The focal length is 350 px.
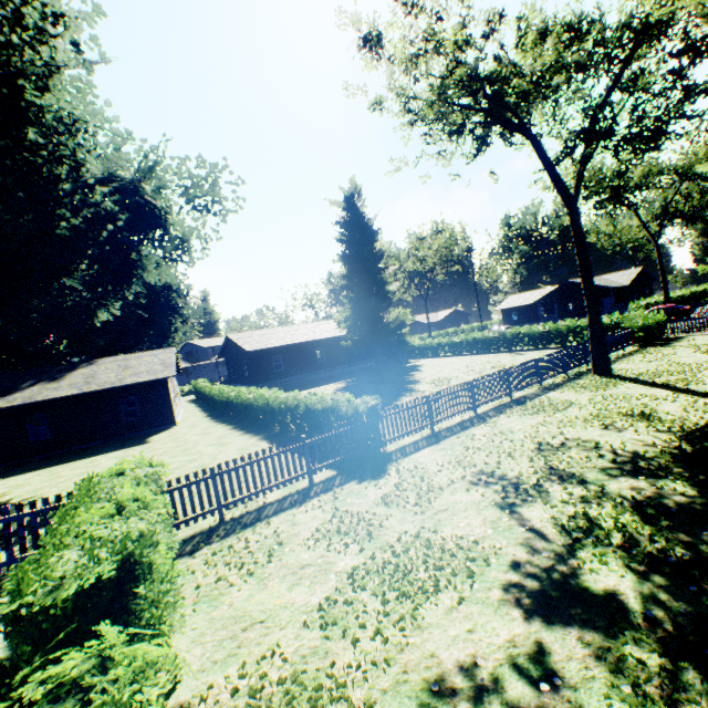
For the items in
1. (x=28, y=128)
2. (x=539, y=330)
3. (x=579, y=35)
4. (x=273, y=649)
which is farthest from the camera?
(x=539, y=330)

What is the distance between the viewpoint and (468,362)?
1239 inches

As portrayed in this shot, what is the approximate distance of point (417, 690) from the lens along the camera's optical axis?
3.83 m

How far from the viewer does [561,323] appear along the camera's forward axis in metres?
30.8

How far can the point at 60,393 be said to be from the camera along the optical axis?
867 inches

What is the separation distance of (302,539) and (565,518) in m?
5.03

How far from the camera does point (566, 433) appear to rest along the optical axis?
412 inches

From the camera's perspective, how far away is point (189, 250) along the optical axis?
856 inches

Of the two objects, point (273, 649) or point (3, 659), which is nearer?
point (273, 649)

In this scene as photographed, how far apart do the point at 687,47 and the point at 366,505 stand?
19.1 m

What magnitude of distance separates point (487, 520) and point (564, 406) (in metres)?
8.08

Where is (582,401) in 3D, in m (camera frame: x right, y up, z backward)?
(8.67, -1.78, -13.44)

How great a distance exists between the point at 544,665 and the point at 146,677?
3943mm

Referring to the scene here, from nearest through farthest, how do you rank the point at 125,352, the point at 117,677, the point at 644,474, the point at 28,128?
the point at 117,677, the point at 644,474, the point at 28,128, the point at 125,352

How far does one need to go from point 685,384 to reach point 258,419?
18.8m

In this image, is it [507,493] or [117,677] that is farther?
[507,493]

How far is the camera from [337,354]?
132ft

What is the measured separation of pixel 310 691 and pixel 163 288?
4558 cm

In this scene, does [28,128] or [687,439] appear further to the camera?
[28,128]

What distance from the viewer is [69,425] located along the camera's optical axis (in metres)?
22.8

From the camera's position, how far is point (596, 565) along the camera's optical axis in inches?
202

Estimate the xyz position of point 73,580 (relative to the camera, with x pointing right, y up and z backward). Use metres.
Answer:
(-2.70, -2.18, -3.41)

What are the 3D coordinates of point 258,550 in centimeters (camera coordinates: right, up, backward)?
(-194, -397, -716)
